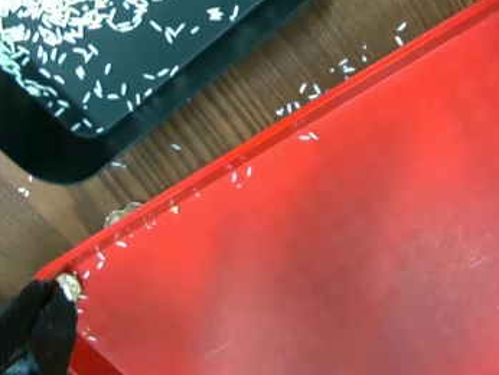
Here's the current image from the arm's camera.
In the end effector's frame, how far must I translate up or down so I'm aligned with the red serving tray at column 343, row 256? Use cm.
13.0 cm down

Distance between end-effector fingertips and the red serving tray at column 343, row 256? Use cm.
21.5 cm

